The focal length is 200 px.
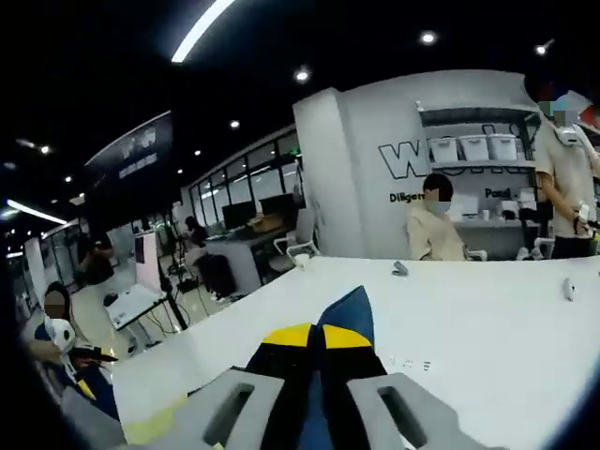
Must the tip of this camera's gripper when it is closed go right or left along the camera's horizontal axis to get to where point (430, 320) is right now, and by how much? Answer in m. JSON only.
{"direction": "right", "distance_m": 0.328}

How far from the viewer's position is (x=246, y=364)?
407 mm

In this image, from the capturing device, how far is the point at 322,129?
2.424 metres

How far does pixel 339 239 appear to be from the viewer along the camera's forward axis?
2.661 meters

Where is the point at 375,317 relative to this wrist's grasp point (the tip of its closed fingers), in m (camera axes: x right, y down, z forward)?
(0.184, 0.193, 0.399)

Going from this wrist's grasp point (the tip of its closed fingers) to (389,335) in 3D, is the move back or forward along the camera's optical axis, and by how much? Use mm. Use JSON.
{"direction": "forward", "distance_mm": 309}

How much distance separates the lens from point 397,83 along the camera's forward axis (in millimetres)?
1897

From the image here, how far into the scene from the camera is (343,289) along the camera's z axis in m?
0.739

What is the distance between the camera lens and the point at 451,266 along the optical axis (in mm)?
693

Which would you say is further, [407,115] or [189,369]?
[407,115]

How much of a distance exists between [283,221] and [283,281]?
5.730 feet

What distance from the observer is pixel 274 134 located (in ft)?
11.831

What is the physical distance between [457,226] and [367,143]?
1.577m

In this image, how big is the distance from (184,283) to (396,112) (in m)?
4.219

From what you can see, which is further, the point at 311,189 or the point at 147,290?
the point at 311,189

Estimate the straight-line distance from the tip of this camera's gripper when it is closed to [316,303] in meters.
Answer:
0.578

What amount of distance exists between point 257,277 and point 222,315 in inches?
63.78

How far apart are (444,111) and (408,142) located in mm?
772

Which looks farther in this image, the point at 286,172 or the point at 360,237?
the point at 286,172

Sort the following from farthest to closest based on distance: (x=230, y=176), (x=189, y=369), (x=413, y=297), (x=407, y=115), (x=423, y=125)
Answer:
1. (x=230, y=176)
2. (x=407, y=115)
3. (x=423, y=125)
4. (x=413, y=297)
5. (x=189, y=369)

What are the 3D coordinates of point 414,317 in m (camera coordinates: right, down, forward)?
(0.303, 0.241, 0.474)

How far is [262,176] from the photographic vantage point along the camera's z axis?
4102 millimetres

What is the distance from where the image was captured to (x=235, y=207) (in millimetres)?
2879

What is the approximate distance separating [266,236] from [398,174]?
1.831 metres

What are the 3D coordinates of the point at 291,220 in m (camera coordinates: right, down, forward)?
(-0.240, -0.169, 2.606)

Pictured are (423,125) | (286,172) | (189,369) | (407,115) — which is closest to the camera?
(189,369)

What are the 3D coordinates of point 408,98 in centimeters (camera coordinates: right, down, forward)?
(128.7, -175.4, 189.5)
